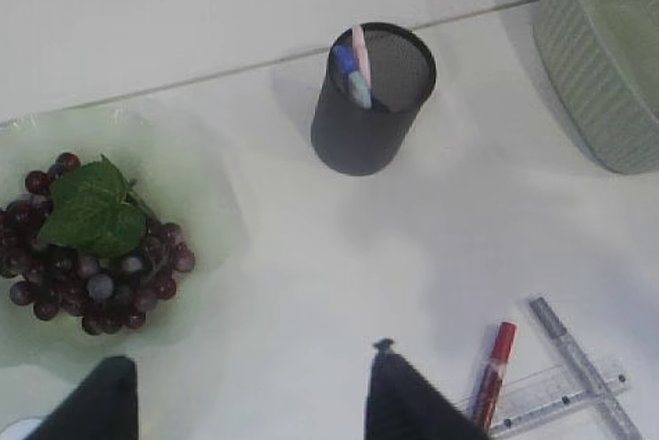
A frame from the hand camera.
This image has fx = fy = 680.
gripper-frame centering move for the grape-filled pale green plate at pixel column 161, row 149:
left 6.9 centimeters and down 6.7 centimeters
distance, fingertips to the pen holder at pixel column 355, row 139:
43.6 centimeters
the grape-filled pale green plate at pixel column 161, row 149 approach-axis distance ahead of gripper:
43.2 centimeters
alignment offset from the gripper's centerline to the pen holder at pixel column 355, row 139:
right 8.5 centimeters and down 5.7 centimeters
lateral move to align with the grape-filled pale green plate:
left 6.9 centimeters
